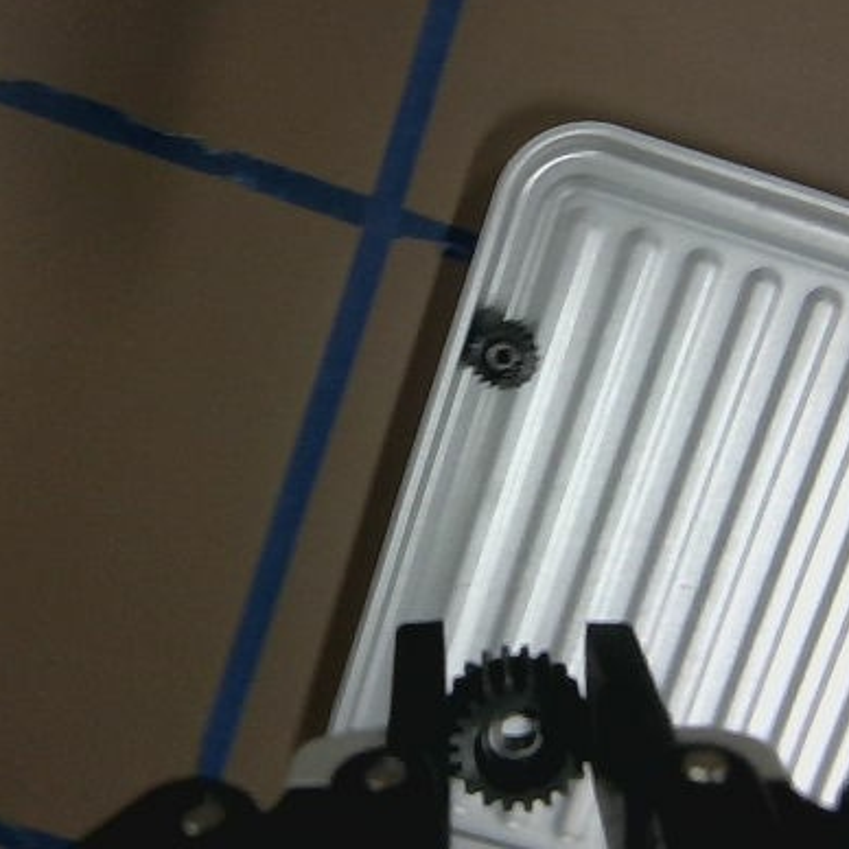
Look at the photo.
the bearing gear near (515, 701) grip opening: 1.8 centimetres
